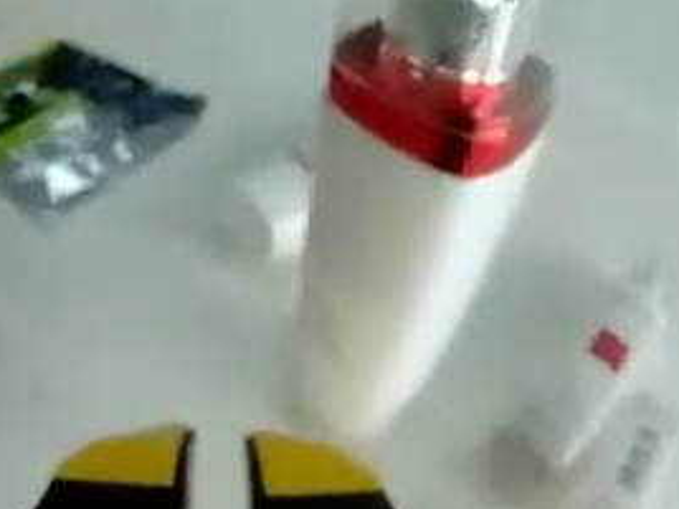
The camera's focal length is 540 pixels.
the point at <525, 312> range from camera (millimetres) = 224
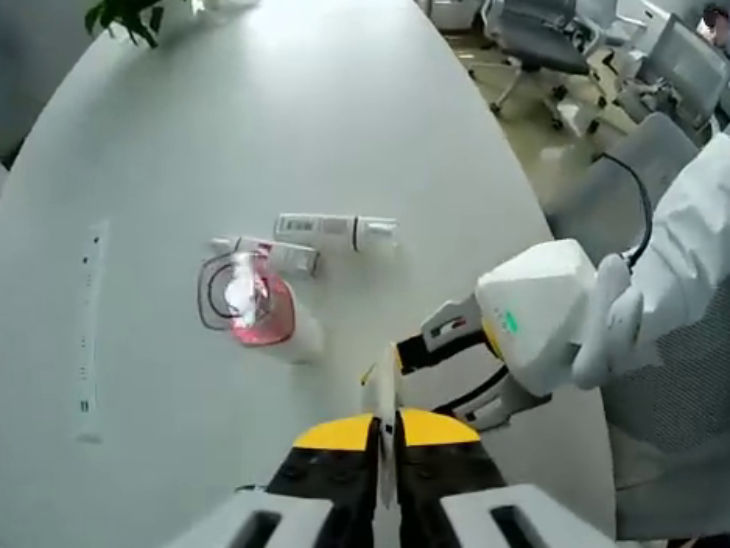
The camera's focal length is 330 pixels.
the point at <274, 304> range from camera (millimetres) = 174
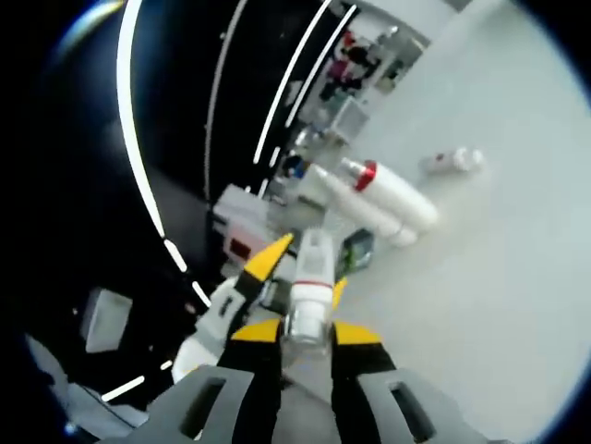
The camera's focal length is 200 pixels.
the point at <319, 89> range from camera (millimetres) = 2918
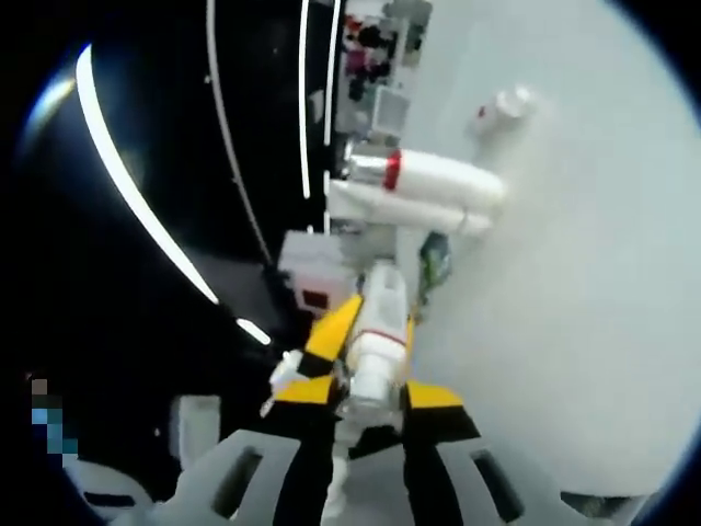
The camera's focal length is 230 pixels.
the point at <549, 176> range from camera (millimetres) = 136
